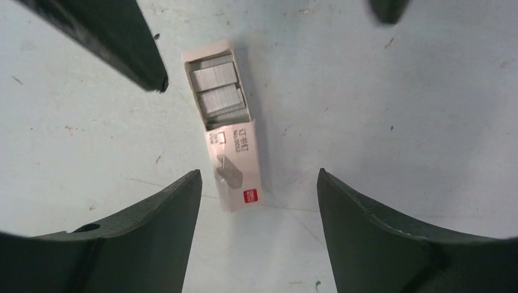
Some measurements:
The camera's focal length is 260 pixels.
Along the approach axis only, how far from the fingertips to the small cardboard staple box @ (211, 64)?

approximately 5.7 cm

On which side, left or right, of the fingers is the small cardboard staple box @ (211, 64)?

left

